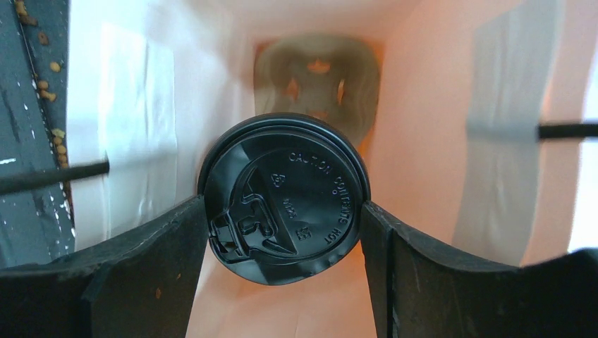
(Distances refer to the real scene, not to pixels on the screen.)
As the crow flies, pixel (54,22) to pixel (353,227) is 27 cm.
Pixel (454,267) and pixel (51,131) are 30 cm apart.
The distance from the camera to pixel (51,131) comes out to 24 cm.
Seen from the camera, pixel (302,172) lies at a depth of 13 cm.
